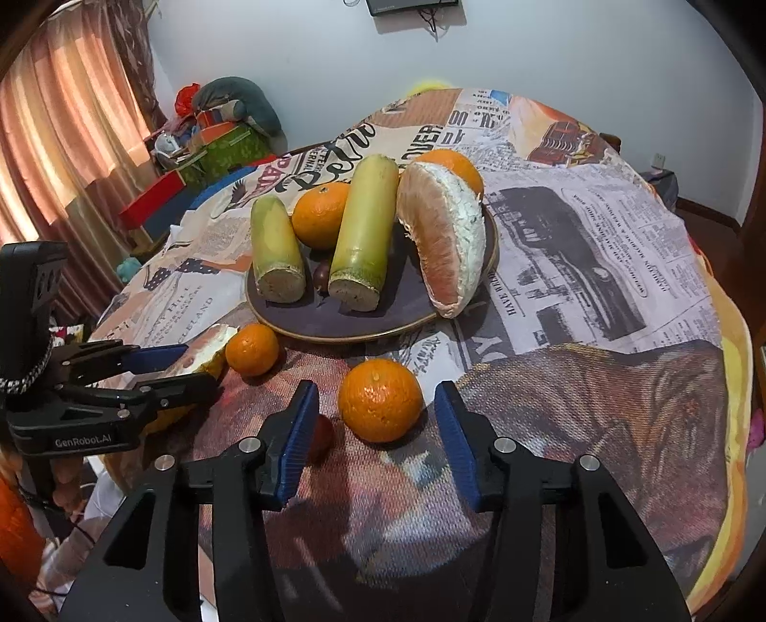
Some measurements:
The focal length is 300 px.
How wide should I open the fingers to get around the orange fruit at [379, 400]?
36mm
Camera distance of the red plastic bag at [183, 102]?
1259mm
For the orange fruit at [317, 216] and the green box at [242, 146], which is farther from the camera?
the green box
